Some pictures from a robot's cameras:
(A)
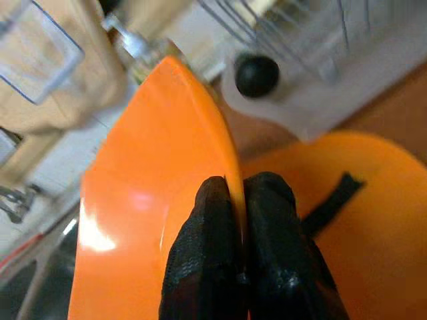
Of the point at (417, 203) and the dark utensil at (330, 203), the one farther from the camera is the dark utensil at (330, 203).
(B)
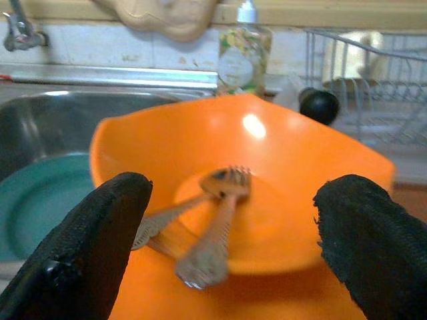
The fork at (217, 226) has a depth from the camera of 14.1 cm.
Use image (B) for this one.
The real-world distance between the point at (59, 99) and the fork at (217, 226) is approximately 49.7 cm.
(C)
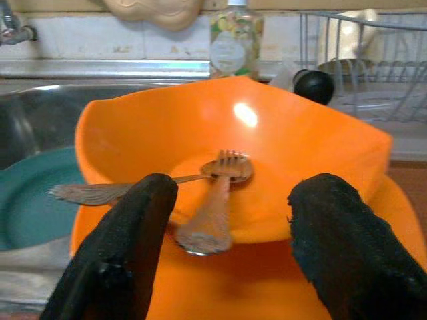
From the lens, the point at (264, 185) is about 21.7 cm away.
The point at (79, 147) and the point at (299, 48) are 47.2 cm apart.
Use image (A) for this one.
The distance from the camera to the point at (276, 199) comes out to 7.5 cm.
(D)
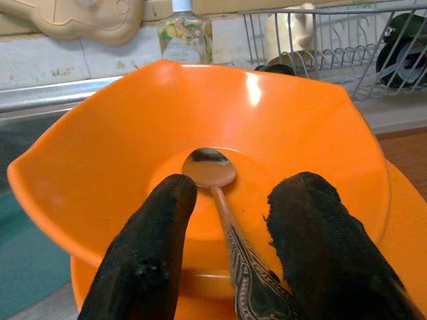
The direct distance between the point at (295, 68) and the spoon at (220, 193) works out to 32.4 cm.
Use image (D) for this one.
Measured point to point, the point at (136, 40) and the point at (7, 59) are 23.0 cm apart.
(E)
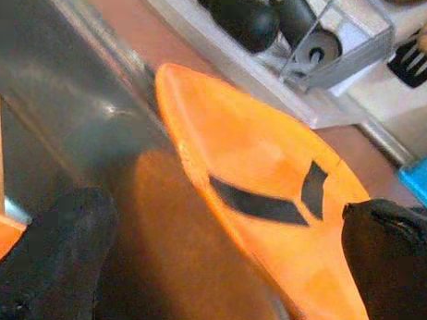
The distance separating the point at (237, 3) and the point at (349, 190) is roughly 19.2 cm.
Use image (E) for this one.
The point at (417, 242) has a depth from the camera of 7.5 cm.
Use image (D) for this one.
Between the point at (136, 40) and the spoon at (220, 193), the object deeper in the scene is the point at (136, 40).
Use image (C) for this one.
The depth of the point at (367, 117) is 30.3 cm.
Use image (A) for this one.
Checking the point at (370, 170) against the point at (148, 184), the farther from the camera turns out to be the point at (148, 184).
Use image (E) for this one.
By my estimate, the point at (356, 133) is 64.3 cm from the camera.
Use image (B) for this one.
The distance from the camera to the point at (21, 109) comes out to 48.4 cm.
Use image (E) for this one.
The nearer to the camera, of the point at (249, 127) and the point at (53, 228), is the point at (53, 228).
